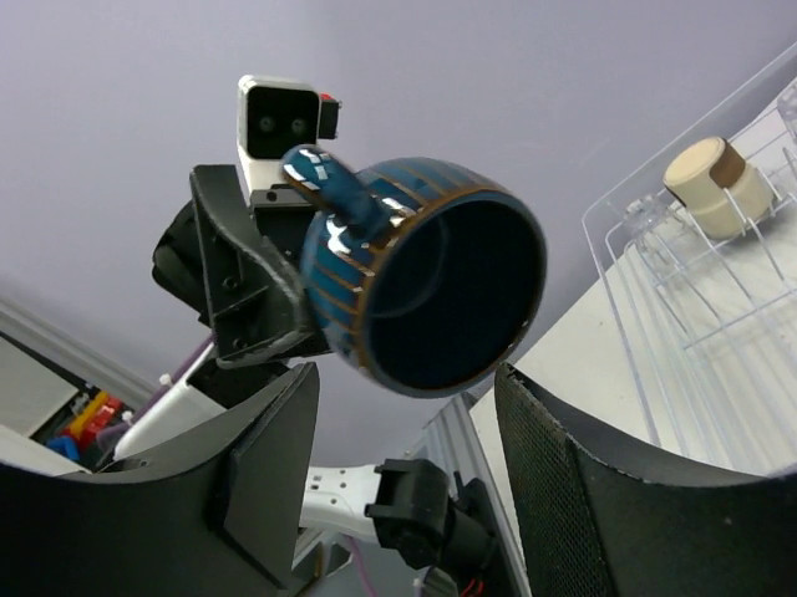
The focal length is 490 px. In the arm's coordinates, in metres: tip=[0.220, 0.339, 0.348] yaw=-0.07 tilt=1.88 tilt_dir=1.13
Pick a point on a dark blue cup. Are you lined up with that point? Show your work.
Dark blue cup: pixel (425, 254)
Where the gripper would land if lowered vertically: below the picture
Offset right in the picture ≈ 0.018 m
Offset up in the picture ≈ 0.061 m
Picture right, in the arm's axes = (cos(yaw), sin(yaw)) = (cos(-0.07), sin(-0.07)) = (0.998, -0.070)
Picture up, in the arm's axes = (-sin(yaw), cos(yaw)) = (0.070, 0.998)
Move = offset right · picture right + offset up · picture up = 0.018 · (0.998, -0.070) + 0.061 · (0.070, 0.998) = (0.022, 0.060) m
Target = tip + move = (0.220, 0.339) + (0.022, 0.060) = (0.242, 0.399) m
Length of the move = √(0.022² + 0.060²) = 0.064 m
Lined up (within 0.02 m)? 0.064 ≥ 0.02, so no
